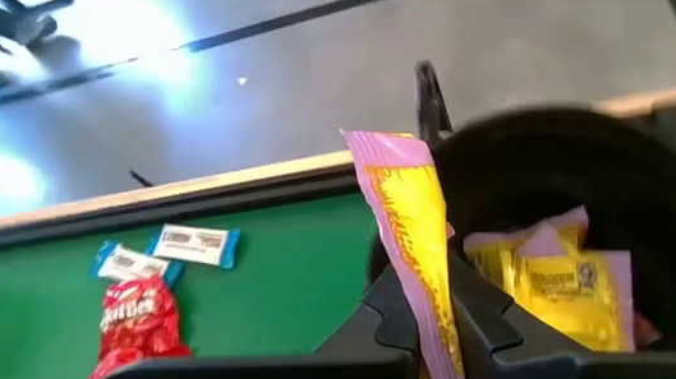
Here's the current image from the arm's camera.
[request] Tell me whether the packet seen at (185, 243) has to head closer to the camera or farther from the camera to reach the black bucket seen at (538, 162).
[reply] closer
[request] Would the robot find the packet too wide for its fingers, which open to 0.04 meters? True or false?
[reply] false
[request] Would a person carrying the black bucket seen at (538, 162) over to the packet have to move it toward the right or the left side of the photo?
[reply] left
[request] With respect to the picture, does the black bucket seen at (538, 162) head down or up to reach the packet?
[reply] down
